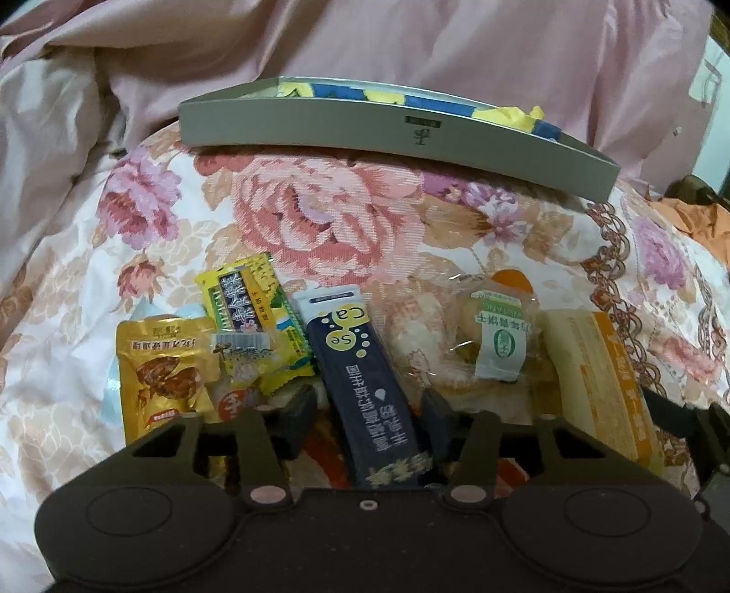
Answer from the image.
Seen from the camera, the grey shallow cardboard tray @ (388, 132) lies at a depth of 20.1 centimetres.
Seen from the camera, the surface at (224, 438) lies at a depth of 8.5 centimetres.
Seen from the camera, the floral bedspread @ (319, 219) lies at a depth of 24.4 centimetres.
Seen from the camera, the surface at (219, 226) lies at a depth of 24.2 centimetres.
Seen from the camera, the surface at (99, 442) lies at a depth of 13.0 centimetres.
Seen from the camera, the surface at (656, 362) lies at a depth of 21.4 centimetres.
